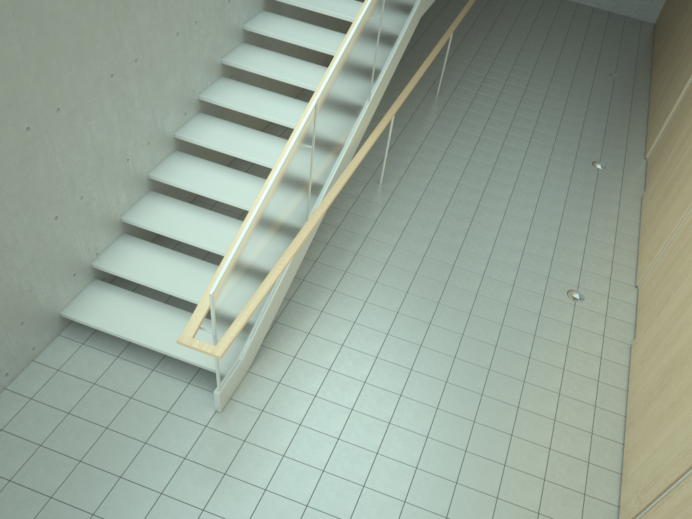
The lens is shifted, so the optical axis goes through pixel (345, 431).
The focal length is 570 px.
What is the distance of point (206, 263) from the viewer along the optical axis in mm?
5006

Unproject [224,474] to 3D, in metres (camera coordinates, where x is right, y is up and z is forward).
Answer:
(-0.89, -0.32, 4.17)

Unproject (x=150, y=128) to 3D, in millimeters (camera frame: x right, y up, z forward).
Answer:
(-1687, 2616, 4951)

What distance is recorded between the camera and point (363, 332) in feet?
17.1

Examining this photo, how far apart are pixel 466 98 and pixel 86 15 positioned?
6.04 meters

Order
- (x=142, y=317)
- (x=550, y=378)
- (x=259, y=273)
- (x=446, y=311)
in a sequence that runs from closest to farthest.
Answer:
(x=259, y=273) → (x=142, y=317) → (x=550, y=378) → (x=446, y=311)

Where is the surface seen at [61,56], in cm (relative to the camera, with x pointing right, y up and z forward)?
(-188, 247, 378)

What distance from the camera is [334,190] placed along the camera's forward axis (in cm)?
498

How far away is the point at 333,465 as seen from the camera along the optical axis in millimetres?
4335

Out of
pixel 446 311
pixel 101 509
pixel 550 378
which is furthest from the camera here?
pixel 446 311

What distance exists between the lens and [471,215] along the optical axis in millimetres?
6562

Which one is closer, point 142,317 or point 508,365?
point 142,317

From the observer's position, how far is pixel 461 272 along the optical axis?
5.92 meters

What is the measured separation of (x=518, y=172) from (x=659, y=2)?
744 centimetres

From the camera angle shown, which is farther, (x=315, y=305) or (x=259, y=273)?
(x=315, y=305)

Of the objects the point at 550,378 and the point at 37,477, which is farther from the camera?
the point at 550,378

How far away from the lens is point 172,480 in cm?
409

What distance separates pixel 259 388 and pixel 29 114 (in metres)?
2.37

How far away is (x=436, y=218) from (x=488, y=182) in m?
1.16

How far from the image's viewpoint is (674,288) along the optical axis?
4.96 meters

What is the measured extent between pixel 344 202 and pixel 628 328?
329cm

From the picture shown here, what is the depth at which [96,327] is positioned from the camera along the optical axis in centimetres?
465

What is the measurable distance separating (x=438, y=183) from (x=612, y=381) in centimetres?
328
